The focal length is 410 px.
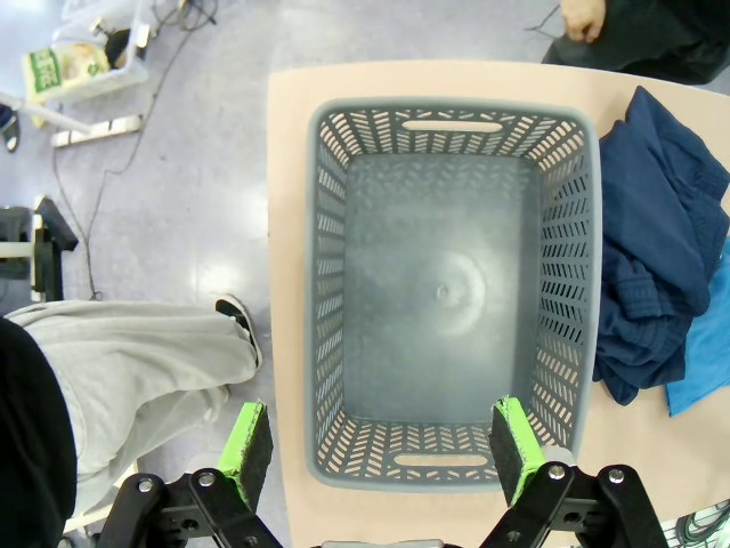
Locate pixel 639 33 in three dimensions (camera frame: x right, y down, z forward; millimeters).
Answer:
(444, -390, 478)

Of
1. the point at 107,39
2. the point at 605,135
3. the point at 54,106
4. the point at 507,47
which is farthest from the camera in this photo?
the point at 54,106

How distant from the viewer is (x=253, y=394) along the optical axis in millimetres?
1321

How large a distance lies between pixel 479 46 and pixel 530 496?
1418 mm

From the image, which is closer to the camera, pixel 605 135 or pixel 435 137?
pixel 435 137

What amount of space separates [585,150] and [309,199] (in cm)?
21.7

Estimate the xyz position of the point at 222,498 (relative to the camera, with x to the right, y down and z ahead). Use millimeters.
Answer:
(-33, 52, 83)

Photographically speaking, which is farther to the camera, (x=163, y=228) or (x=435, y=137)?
(x=163, y=228)

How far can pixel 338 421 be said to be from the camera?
15.48 inches

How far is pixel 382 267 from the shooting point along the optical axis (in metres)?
0.412

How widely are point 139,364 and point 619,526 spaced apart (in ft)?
2.352

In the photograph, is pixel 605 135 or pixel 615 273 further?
pixel 605 135

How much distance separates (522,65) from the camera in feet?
1.285

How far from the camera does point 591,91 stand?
1.261 feet

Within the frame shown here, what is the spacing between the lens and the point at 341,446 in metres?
0.357

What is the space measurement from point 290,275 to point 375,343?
0.114 meters

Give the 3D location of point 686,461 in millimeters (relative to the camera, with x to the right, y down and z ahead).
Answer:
(430, 249, 390)

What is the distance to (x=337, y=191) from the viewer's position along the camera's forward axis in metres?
0.376

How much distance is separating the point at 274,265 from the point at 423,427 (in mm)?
232

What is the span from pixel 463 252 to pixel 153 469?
5.333 ft

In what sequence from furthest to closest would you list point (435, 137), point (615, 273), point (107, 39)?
1. point (107, 39)
2. point (435, 137)
3. point (615, 273)

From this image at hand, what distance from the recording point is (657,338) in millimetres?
314

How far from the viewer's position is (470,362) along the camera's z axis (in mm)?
410
